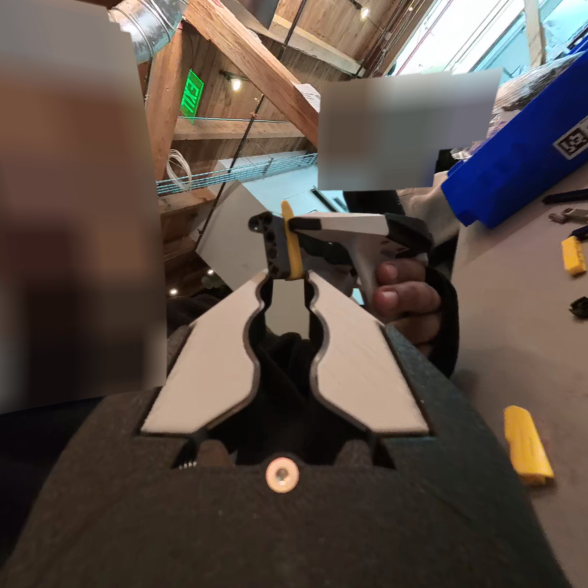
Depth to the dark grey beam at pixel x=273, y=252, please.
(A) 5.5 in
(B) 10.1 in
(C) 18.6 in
A
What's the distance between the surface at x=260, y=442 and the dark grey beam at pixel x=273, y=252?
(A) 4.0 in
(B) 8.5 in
B
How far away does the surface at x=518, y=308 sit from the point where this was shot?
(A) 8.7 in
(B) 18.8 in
A
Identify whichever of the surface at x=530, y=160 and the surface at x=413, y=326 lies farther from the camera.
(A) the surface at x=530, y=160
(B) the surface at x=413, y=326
A
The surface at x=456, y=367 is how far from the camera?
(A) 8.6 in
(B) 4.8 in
A
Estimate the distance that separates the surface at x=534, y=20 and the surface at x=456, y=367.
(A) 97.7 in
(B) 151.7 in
A
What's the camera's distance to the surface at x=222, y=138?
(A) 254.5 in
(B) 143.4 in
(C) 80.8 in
B
